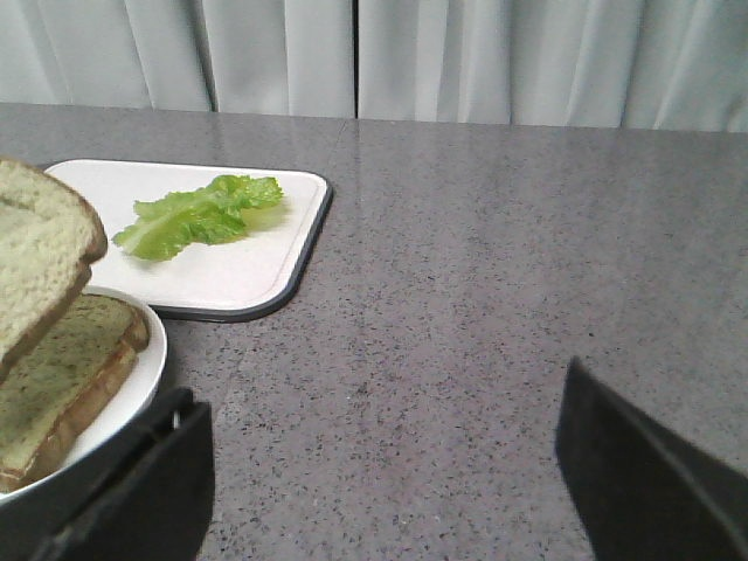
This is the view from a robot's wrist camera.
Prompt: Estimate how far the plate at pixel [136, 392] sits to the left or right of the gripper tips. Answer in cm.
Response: Left 14.4cm

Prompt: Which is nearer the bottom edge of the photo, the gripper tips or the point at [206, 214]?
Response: The gripper tips

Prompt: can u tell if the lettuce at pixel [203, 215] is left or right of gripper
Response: Left

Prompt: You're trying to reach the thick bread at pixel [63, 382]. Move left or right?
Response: Left

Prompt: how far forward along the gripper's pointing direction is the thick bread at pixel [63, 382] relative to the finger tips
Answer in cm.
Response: 19.2cm

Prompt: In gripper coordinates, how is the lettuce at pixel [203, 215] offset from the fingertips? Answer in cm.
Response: Left 15.1cm, down 6.3cm, forward 38.7cm

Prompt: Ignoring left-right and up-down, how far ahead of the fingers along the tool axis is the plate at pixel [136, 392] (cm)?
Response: 19.9cm

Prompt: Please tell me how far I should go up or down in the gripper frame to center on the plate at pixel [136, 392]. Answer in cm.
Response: Down 12.1cm

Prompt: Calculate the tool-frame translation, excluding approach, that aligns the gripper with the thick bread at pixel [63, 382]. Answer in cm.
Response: Left 18.2cm, down 11.0cm

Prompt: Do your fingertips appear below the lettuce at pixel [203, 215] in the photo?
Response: Yes

